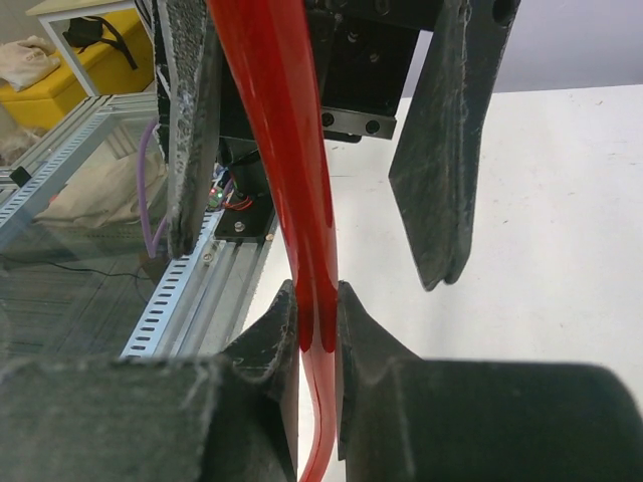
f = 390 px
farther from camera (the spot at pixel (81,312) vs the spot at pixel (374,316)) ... spot at pixel (81,312)
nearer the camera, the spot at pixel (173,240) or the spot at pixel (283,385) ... spot at pixel (283,385)
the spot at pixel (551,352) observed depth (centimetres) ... 33.7
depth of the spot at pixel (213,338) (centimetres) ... 40.7
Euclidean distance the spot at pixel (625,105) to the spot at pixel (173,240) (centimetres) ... 67.9
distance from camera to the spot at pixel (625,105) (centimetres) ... 54.8
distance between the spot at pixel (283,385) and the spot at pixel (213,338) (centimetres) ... 36.0
